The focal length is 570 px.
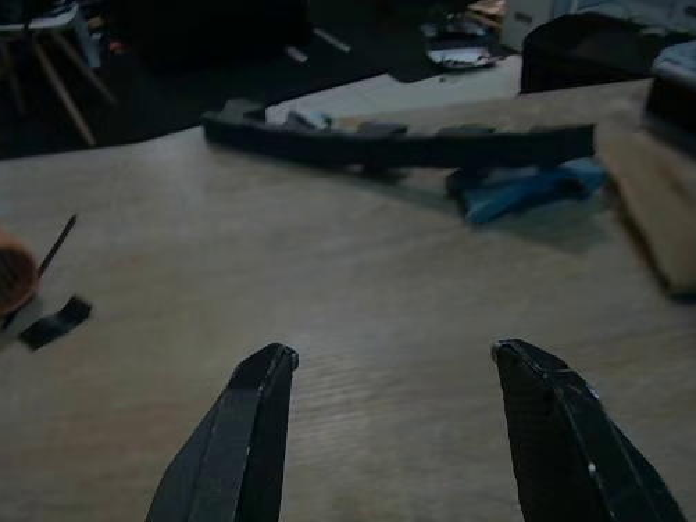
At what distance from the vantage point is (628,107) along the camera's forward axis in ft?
1.337

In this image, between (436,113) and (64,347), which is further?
(436,113)

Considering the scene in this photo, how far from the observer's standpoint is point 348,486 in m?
0.195

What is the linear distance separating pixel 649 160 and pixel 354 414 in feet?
0.817

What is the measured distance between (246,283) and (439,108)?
0.226m

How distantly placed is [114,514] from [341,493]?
0.258ft

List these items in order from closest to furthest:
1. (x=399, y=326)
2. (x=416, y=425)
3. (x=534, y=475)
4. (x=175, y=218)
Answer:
1. (x=534, y=475)
2. (x=416, y=425)
3. (x=399, y=326)
4. (x=175, y=218)

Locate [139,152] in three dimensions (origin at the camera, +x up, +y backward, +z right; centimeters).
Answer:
(7.5, -39.8, -14.5)

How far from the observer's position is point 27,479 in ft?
0.670

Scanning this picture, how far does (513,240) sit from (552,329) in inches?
2.58

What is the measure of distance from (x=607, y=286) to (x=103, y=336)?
23.8cm

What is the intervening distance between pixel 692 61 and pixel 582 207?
12.6 cm

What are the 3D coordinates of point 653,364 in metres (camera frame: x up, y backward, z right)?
(-0.043, -0.229, 0.126)

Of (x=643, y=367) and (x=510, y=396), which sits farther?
(x=643, y=367)

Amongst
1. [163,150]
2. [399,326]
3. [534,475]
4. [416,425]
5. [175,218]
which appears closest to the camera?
[534,475]

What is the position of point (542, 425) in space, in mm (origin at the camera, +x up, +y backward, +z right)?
(-26, -87, 31)

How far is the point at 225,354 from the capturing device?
24.7cm

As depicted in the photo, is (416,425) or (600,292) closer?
(416,425)

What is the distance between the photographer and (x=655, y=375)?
224 millimetres

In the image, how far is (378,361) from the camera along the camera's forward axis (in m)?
0.239

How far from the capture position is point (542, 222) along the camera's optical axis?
31.0 centimetres

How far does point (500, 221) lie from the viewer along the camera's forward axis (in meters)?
0.313

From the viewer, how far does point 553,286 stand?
0.270 metres
